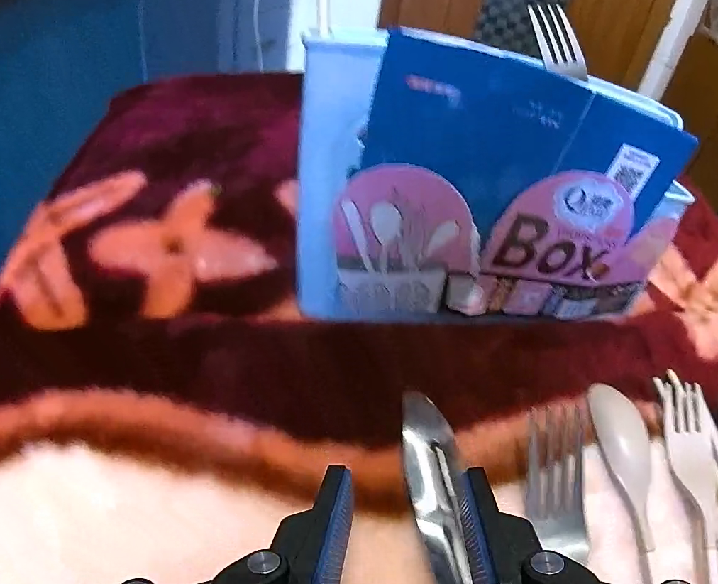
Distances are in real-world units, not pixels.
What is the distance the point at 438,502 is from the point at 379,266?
0.089 metres

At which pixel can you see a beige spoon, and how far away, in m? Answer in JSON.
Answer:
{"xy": [623, 441], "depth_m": 0.147}

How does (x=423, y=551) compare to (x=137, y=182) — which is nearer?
(x=423, y=551)

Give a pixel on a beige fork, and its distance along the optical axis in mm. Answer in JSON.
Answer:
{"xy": [690, 448], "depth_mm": 143}

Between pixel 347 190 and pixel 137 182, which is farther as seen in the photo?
pixel 137 182

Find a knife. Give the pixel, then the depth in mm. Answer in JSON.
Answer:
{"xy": [431, 484], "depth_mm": 131}

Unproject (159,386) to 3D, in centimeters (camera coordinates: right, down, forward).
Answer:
(-7.9, 3.3, 15.5)

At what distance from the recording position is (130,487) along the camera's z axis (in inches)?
5.01

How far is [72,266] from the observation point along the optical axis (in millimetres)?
206

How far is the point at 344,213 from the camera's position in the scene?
155 millimetres

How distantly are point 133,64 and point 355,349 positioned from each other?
0.775 meters

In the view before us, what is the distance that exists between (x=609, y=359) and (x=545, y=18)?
17.4 cm

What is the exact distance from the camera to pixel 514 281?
173mm

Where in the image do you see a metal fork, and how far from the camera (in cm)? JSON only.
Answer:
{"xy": [555, 484], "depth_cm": 13.7}

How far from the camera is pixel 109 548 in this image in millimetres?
112

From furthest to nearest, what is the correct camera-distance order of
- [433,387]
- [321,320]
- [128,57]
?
1. [128,57]
2. [321,320]
3. [433,387]

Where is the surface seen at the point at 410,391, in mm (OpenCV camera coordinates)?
(19, 37, 161)

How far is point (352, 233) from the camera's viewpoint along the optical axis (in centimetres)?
15.9

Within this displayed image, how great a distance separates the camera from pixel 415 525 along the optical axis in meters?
0.127

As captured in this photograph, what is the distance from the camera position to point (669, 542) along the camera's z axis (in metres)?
0.120

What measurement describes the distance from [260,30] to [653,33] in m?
1.177
